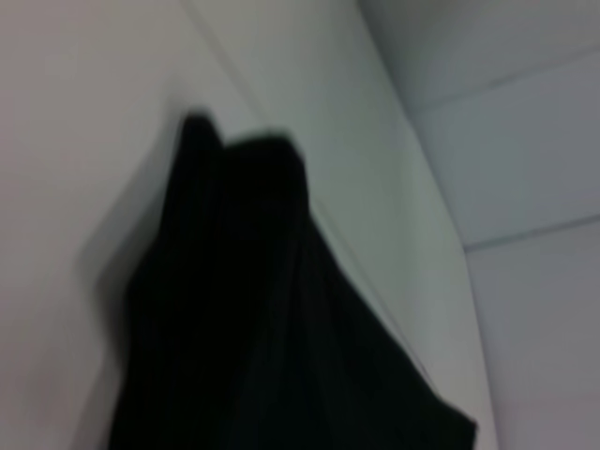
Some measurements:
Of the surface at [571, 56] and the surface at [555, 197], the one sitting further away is the surface at [555, 197].
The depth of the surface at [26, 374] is 6.3 in.
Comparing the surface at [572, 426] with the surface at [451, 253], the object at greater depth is the surface at [451, 253].
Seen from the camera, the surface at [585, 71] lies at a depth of 37.4 in.
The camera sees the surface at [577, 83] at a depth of 38.0 in.
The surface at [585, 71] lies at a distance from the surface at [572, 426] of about 22.6 in.
